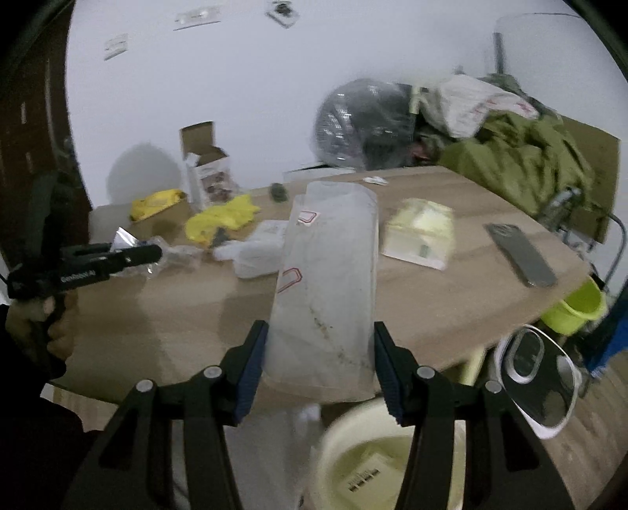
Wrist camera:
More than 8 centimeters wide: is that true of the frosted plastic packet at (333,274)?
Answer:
No.
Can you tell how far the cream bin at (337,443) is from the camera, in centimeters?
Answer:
Approx. 26.3 centimeters.
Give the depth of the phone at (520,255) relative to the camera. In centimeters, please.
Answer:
Approx. 28.0 centimeters.
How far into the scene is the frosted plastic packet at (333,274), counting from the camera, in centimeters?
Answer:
Approx. 12.7 centimeters.
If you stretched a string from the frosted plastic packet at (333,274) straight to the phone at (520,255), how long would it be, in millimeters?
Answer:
Approx. 348 millimeters.
